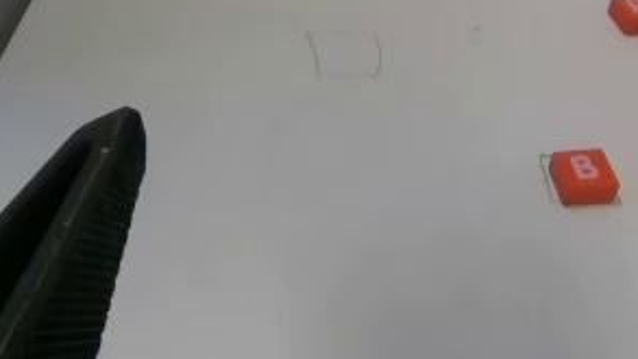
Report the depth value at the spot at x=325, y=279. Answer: 14.1 inches.
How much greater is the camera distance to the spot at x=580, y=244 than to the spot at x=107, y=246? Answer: 10.4 inches.
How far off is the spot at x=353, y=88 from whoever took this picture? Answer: 18.1 inches.
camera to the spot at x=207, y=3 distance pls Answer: 20.9 inches.
